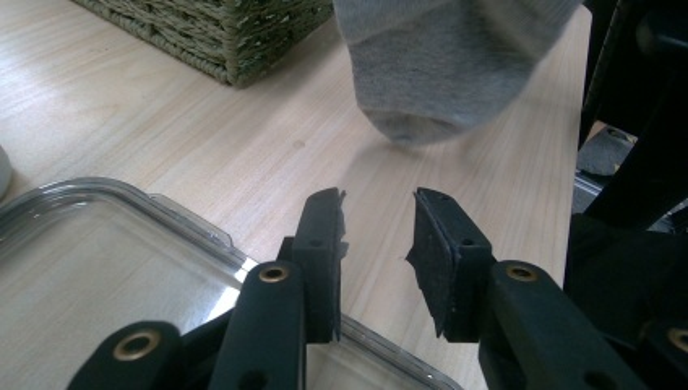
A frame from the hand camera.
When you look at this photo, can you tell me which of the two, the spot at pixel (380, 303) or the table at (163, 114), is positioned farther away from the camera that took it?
The table at (163, 114)
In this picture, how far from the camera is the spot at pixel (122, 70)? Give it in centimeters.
~19.1 centimetres
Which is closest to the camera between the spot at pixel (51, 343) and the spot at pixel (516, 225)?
The spot at pixel (51, 343)
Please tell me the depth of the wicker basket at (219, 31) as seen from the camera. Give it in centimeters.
~17.5 centimetres
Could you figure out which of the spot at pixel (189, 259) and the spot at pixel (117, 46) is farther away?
The spot at pixel (117, 46)
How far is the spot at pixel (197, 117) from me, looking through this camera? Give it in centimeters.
~18.3 centimetres
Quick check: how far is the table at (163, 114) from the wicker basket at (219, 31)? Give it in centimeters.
~5.1 centimetres
